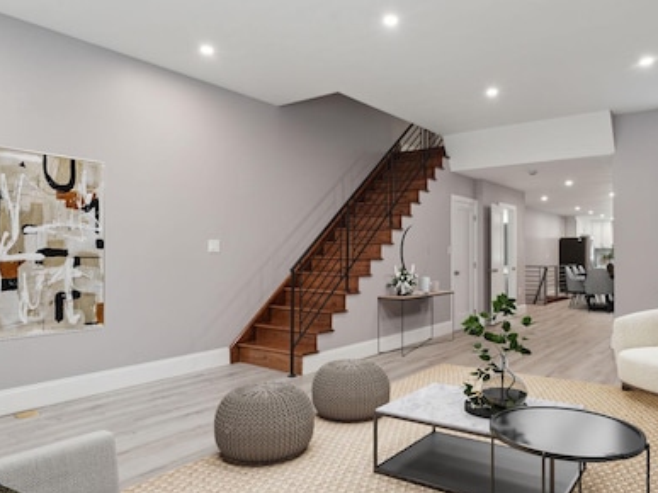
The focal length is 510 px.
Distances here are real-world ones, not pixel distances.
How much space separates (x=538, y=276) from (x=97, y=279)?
12072 millimetres

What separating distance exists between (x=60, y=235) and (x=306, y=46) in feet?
8.32

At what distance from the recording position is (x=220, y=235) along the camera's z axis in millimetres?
5592

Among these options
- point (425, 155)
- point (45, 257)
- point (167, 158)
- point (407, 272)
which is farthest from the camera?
point (425, 155)

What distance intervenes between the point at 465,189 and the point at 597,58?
3732 millimetres

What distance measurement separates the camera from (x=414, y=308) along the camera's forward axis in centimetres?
685

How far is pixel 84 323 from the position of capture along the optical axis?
14.9ft

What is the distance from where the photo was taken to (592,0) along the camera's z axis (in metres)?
3.46

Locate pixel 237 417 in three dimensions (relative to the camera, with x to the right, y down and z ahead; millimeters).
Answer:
(-502, 970, 2954)

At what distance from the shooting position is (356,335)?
5.89 metres

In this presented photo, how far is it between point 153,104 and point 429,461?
4.02m

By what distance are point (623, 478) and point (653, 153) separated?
455 centimetres

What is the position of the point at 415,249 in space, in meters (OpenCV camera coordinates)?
(1.21, 0.04, 6.93)

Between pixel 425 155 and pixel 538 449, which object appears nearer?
pixel 538 449

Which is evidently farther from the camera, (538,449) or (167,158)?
(167,158)

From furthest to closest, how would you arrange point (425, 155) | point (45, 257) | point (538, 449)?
point (425, 155) → point (45, 257) → point (538, 449)

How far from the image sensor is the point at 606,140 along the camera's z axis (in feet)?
19.4

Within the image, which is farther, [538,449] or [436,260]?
[436,260]

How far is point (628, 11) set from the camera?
3561 mm

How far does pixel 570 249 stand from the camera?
606 inches

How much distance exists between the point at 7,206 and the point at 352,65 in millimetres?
3040

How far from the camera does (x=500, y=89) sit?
17.5 ft

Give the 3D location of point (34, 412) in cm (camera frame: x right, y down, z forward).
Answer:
(-218, 126, 412)
